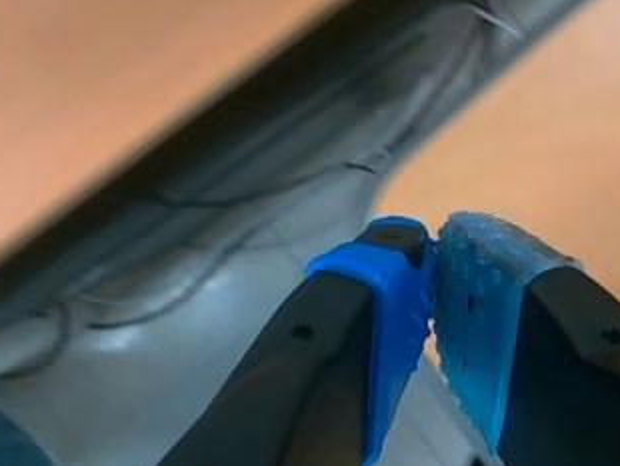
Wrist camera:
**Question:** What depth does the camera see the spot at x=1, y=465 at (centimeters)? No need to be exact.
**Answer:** 108 centimeters.

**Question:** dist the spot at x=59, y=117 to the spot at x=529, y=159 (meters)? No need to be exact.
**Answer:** 0.25 meters.

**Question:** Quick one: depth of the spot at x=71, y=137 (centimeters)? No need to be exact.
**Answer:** 43 centimeters.

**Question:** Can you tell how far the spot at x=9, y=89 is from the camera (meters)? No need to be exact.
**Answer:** 0.43 meters.

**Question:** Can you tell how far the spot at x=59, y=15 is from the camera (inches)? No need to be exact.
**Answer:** 16 inches.

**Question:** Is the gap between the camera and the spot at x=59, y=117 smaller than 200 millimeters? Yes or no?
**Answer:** No.

